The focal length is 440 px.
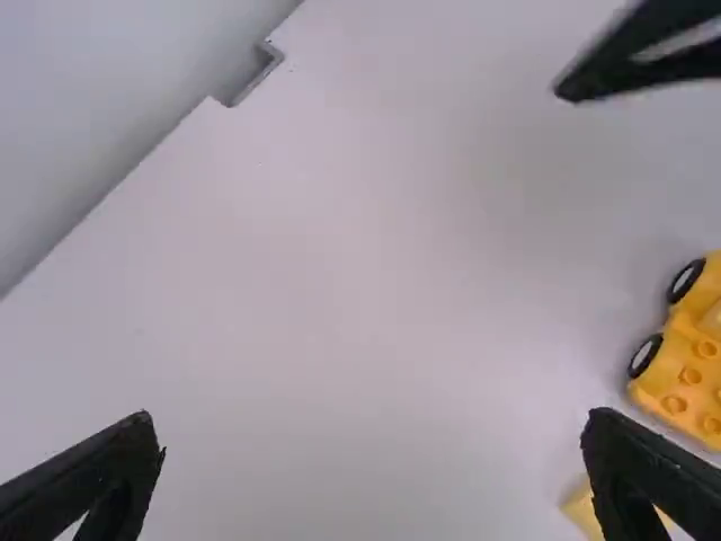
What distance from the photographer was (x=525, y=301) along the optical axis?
0.26 meters

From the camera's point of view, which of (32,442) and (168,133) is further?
(168,133)

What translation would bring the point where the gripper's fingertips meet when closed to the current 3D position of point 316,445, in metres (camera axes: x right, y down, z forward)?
(-0.032, 0.064, 0.158)

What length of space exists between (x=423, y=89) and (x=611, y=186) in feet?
0.48

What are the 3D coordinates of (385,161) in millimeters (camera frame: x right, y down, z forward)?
(11, -79, 309)

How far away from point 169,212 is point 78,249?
0.254 feet

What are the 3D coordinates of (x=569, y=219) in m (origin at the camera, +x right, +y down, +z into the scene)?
(0.123, -0.034, 0.271)

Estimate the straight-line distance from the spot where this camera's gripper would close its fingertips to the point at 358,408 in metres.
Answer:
0.17

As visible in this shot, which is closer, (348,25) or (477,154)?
(477,154)

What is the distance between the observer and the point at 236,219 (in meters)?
0.32

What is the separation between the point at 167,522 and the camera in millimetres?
253

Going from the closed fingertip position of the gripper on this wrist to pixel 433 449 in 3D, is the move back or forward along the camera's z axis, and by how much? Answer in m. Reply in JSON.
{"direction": "forward", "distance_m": 0.147}

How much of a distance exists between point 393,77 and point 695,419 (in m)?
0.29

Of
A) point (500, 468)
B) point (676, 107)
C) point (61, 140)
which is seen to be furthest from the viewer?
point (61, 140)

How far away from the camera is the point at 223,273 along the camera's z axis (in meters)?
0.30

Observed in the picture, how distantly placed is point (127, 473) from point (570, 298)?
0.24 m

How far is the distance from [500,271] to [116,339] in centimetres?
26.0

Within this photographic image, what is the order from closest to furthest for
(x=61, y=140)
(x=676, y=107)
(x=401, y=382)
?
(x=401, y=382) → (x=676, y=107) → (x=61, y=140)

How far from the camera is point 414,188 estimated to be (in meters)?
0.30

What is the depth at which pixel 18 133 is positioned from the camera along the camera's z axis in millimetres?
298

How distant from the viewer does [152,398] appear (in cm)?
28.1

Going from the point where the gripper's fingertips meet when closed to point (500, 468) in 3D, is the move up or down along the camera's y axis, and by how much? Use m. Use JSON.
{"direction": "down", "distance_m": 0.068}

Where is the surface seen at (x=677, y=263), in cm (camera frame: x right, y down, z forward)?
(17.7, -0.7, 25.1)

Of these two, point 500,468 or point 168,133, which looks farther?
point 168,133

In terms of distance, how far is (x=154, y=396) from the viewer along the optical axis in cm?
28.1

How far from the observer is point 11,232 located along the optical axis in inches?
13.05

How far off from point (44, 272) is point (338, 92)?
26.3cm
